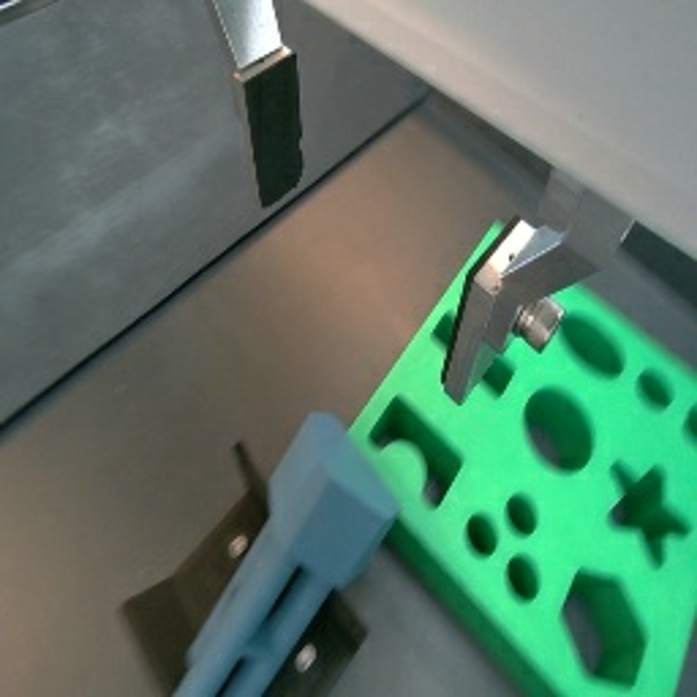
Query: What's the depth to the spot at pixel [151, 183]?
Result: 39.3 cm
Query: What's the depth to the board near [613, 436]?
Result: 31.9 cm
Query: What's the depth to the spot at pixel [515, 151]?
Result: 50.2 cm
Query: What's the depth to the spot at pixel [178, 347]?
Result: 39.0 cm
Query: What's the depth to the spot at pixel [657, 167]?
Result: 6.4 cm
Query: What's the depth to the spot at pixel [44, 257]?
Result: 35.5 cm
